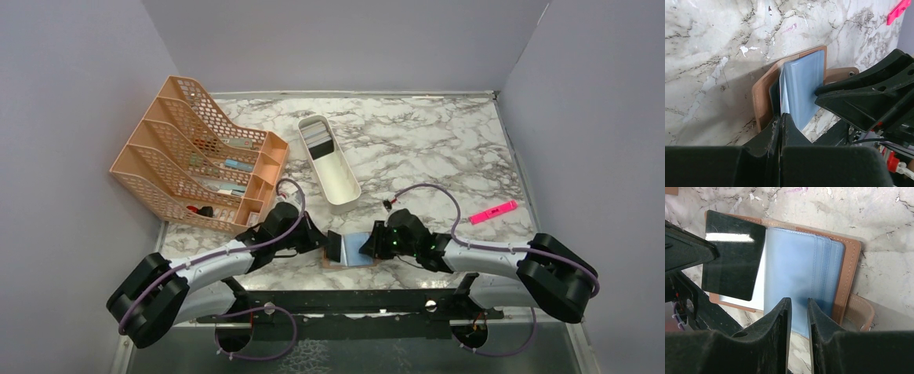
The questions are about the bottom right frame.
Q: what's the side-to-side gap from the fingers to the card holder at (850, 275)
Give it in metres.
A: 0.038 m to the right or so.
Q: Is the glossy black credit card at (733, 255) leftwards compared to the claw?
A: Yes.
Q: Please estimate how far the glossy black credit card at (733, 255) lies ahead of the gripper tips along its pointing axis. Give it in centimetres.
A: Still 4.4 cm.
